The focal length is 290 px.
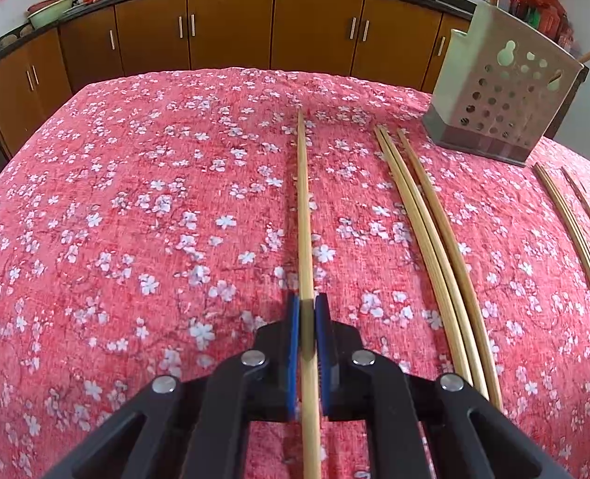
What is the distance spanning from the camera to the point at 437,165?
20.8 cm

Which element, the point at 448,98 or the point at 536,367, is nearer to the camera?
the point at 536,367

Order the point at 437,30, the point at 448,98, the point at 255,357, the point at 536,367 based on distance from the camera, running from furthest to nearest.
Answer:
the point at 437,30, the point at 448,98, the point at 536,367, the point at 255,357

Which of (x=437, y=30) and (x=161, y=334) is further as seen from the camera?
(x=437, y=30)

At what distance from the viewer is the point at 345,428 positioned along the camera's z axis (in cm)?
9.6

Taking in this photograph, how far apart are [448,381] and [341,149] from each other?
180 mm

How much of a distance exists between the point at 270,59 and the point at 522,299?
4.297ft

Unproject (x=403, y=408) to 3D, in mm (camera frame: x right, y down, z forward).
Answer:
(25, 39, 55)

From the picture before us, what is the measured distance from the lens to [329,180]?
18.4cm

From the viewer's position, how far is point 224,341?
0.381ft

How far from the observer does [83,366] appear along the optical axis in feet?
0.320

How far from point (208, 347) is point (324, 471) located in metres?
0.072

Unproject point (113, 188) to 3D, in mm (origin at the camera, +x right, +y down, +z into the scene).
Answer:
(-125, -34, 167)

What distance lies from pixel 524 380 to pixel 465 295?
64 millimetres

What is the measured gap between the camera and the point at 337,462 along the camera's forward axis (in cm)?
8.7

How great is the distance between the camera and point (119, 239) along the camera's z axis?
143mm

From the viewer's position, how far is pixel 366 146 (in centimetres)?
21.3

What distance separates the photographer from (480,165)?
0.220m

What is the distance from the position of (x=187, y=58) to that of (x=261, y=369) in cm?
140.4

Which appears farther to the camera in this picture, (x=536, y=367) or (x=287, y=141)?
(x=287, y=141)

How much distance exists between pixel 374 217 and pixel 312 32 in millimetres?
1207

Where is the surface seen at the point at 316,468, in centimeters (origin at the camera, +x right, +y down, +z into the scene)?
(0.7, 8.7, 8.3)

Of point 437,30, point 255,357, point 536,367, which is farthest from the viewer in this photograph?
point 437,30
